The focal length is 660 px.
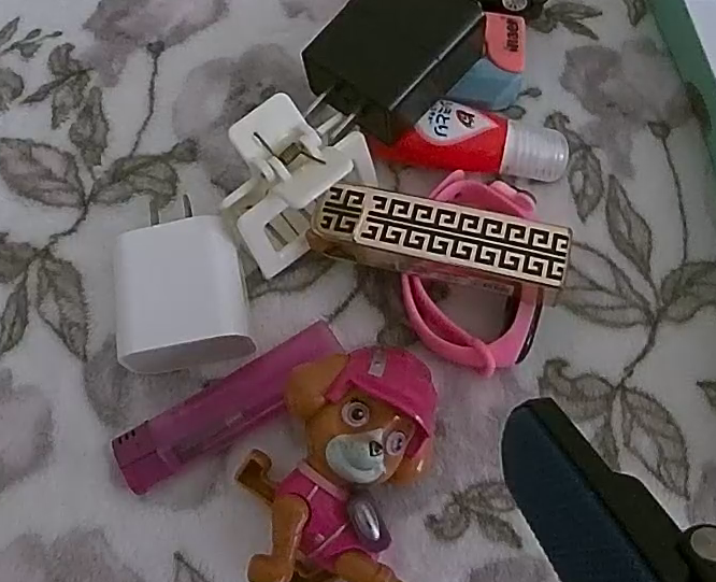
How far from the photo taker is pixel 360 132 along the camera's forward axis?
204 mm

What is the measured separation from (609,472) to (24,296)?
206 millimetres

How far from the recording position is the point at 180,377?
8.31 inches

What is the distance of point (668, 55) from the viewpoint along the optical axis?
24.9 centimetres

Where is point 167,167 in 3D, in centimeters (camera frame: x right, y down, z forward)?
(-7.1, -4.6, 23.8)

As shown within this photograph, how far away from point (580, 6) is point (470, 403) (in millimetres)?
175

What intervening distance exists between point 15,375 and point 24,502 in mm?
46

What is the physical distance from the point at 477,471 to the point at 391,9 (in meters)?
0.149

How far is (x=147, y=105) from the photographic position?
0.247m

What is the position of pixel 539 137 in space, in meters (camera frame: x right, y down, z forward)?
(0.064, -0.051, 0.219)

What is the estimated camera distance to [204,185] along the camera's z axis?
234mm

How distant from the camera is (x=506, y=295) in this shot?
21.8 cm

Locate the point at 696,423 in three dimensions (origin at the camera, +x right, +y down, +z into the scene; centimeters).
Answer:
(11.6, 4.6, 20.1)

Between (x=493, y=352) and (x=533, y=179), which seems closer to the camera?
(x=493, y=352)

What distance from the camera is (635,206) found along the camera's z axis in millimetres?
228

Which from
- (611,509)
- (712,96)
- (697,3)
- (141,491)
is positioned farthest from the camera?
(697,3)

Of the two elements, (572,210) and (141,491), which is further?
(572,210)

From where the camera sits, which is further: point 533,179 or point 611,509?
point 533,179

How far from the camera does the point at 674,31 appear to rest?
236 mm

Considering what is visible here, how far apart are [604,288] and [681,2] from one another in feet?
0.385

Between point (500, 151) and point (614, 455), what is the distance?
0.352 ft

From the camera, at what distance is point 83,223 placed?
0.756ft

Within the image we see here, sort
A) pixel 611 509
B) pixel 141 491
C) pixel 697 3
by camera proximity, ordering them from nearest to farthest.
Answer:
1. pixel 611 509
2. pixel 141 491
3. pixel 697 3
